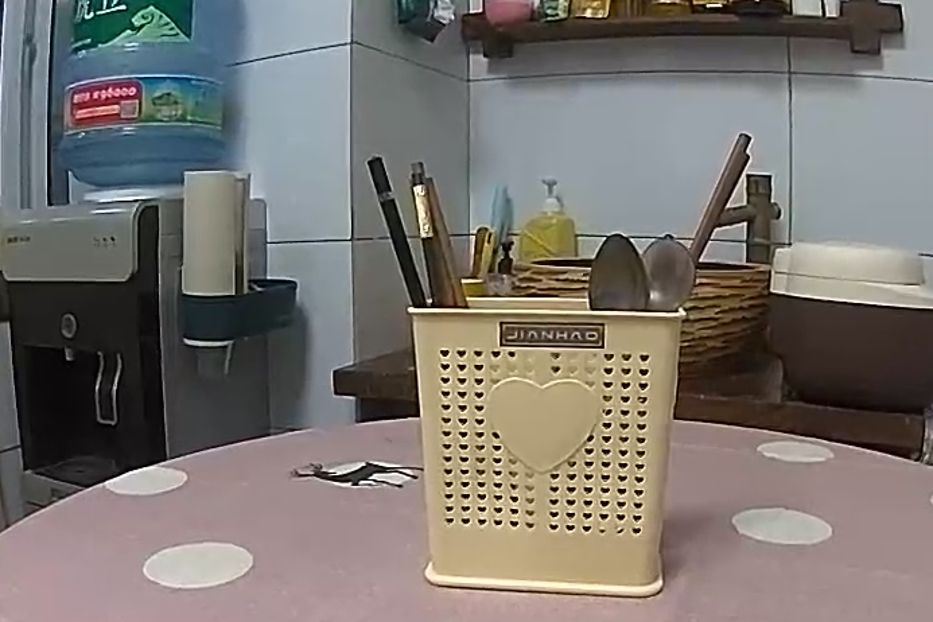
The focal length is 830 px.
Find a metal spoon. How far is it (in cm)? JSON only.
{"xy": [614, 276], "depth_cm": 43.5}
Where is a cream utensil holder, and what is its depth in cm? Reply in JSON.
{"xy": [547, 404], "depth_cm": 42.3}
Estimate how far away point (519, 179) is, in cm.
147.3
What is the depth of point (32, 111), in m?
1.160
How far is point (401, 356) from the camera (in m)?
1.271
